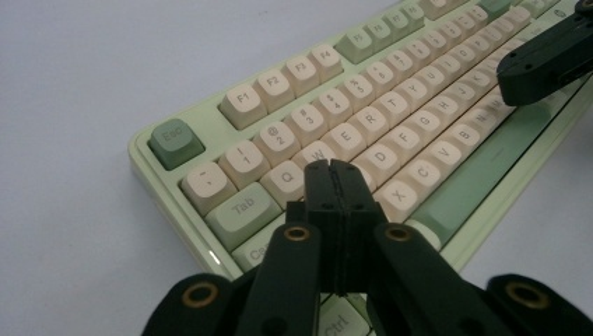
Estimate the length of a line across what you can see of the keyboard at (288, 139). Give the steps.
Physical span ~ 24.3 cm
Edge pixels: (129, 146), (567, 129)
Span in the image = sqrt((567 - 129)**2 + (146 - 129)**2) = 438 px
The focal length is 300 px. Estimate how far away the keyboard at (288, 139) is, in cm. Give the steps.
Depth = focal length * physical span / span in the image = 300 * 24.3 / 438 = 16.6 cm
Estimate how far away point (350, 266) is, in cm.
7.4
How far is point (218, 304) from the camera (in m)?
0.055
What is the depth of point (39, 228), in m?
0.144
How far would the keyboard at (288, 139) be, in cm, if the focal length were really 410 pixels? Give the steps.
Depth = focal length * physical span / span in the image = 410 * 24.3 / 438 = 22.7 cm
